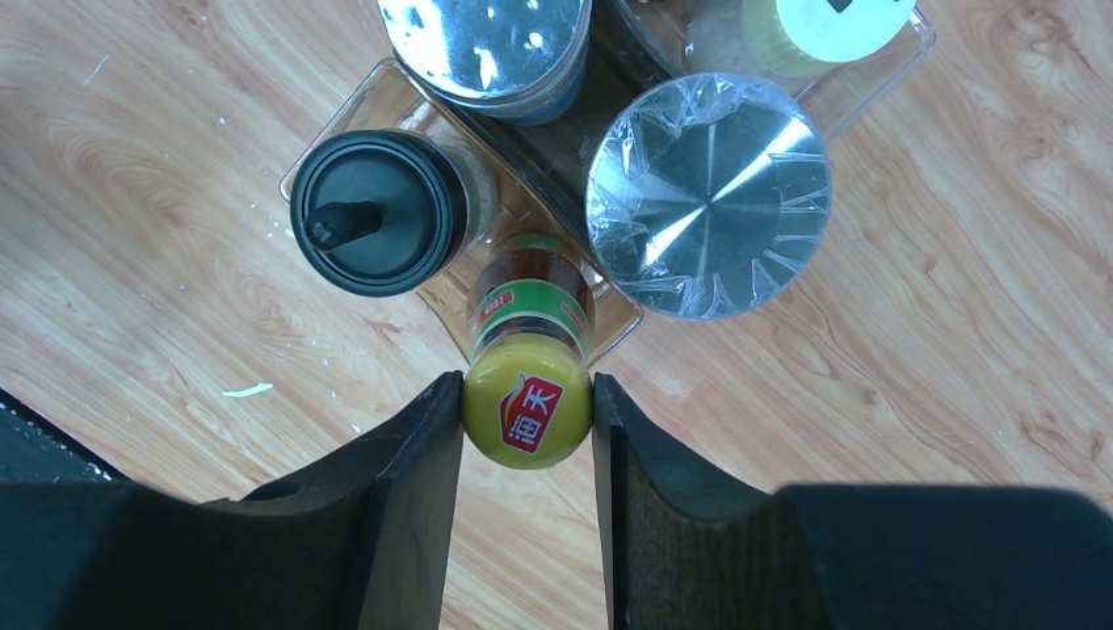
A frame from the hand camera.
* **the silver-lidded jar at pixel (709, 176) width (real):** 6.7cm
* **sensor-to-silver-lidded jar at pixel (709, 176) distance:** 15.3cm
